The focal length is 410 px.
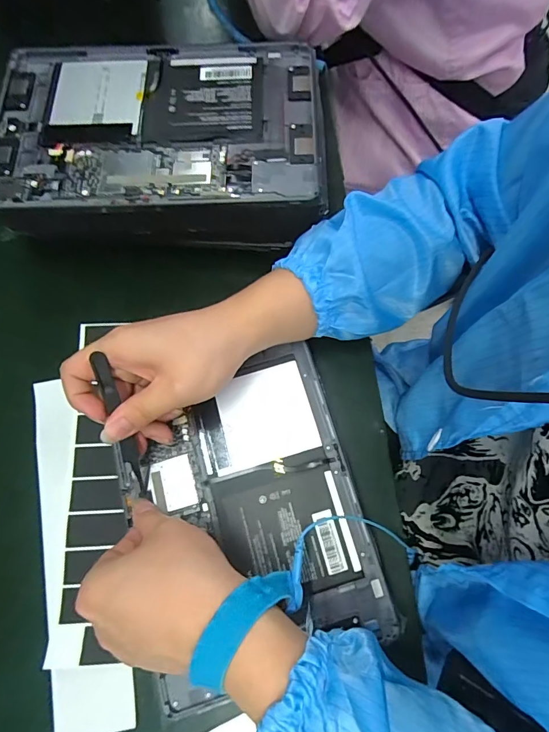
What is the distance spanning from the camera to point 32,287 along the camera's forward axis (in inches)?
15.03

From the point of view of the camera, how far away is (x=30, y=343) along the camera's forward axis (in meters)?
0.378

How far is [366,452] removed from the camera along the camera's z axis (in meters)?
0.329

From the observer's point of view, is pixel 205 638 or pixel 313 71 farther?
pixel 313 71

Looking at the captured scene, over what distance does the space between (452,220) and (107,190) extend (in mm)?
260

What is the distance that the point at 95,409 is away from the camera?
277mm

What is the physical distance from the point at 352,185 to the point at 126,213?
17.08 inches

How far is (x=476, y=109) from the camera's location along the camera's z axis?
1.875ft

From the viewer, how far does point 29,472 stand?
0.351 meters

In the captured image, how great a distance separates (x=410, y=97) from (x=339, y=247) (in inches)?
15.64

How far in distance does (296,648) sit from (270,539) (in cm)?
10.1

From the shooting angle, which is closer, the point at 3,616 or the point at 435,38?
the point at 3,616

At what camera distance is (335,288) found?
0.300 meters

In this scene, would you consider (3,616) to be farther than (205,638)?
Yes

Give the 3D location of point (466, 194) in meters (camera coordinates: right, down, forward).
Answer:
(0.150, -0.132, 0.313)

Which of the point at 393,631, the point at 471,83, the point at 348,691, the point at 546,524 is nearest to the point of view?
the point at 348,691

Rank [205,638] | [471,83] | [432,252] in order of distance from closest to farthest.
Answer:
[205,638]
[432,252]
[471,83]

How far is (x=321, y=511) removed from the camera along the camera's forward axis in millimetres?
299

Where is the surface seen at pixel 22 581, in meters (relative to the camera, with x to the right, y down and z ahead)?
(-0.193, 0.167, 0.322)

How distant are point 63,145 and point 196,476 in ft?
0.907

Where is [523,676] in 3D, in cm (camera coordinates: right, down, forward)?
(11.9, 14.8, 18.2)

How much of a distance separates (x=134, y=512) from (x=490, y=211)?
1.098ft

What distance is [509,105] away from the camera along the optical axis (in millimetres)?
584
